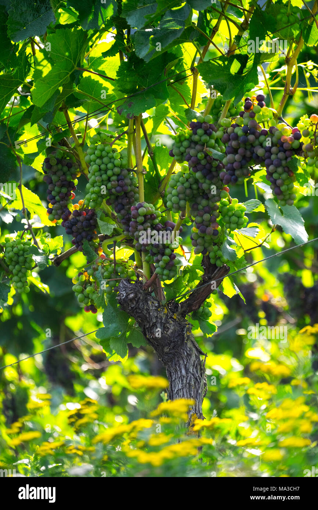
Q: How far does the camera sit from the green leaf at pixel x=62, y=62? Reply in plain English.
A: The camera's distance to the green leaf at pixel x=62, y=62 comes out to 111.8 centimetres.
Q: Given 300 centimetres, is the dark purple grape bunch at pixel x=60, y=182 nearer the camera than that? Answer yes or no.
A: Yes
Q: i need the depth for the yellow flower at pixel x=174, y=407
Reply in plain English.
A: The yellow flower at pixel x=174, y=407 lies at roughly 109.5 centimetres from the camera.
